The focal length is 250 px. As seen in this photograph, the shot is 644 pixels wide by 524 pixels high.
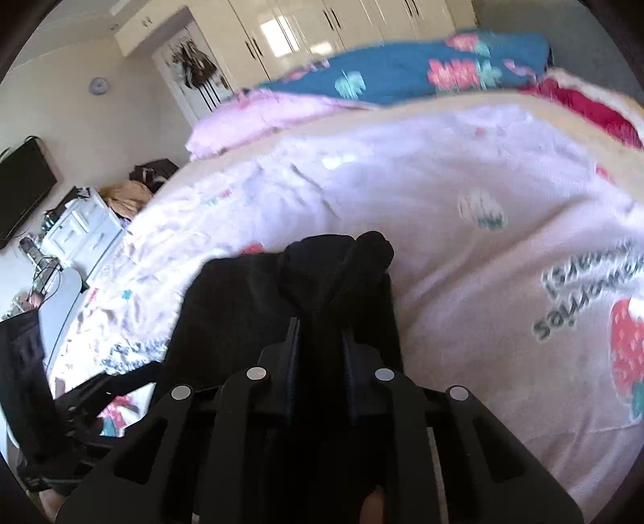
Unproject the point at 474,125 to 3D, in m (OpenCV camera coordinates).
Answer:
(0.303, -0.273, 0.359)

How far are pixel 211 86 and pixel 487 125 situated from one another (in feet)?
10.226

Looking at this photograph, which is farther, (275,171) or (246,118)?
(246,118)

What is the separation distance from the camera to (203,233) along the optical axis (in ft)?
1.388

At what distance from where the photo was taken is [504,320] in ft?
0.479

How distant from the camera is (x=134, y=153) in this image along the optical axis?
1.782 metres

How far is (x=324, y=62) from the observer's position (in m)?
0.756

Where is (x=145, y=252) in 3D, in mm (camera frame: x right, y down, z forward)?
(-426, -29, 490)

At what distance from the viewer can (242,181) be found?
0.525 metres

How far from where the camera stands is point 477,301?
16.5cm

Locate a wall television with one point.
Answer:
(20, 189)

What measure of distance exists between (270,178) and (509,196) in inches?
16.90

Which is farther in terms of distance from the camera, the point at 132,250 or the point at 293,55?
the point at 293,55

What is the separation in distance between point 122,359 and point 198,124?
1228mm

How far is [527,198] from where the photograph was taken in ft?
0.686

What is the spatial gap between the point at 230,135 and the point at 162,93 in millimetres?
2533

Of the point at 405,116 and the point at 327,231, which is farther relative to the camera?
the point at 405,116

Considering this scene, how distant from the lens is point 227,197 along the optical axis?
49.0 cm
